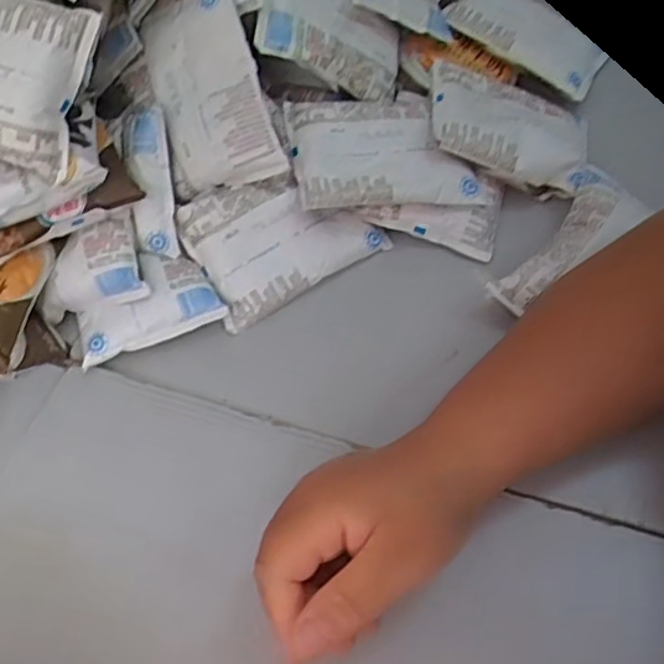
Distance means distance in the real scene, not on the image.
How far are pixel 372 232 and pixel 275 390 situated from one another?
0.128 m

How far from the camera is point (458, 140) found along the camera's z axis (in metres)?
0.471

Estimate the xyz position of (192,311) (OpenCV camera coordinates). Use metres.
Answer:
(-0.090, -0.013, 0.459)

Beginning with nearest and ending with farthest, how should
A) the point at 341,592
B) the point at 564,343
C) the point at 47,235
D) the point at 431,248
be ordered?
1. the point at 341,592
2. the point at 564,343
3. the point at 47,235
4. the point at 431,248

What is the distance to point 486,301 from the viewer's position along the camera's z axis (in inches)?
18.23

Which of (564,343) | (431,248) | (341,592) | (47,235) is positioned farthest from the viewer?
(431,248)

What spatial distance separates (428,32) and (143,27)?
0.687 ft

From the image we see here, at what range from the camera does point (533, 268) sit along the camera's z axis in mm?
440

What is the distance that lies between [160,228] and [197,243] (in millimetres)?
30

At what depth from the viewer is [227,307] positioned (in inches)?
18.35

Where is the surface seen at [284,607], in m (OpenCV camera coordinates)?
(-0.021, 0.120, 0.310)

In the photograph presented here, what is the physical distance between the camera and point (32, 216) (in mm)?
413

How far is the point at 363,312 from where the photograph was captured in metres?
0.479

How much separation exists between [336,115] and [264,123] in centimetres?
5.7

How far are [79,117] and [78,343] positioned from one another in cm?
14.8

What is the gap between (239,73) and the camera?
0.459 metres

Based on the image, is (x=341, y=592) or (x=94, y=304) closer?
(x=341, y=592)

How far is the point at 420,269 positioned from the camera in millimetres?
487

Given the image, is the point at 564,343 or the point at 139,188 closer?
the point at 564,343

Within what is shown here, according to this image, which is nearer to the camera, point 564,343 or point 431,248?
point 564,343

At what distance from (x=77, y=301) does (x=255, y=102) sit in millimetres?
174

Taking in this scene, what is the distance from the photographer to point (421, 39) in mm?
539

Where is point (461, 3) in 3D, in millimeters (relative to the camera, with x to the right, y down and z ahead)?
(103, -262, 565)
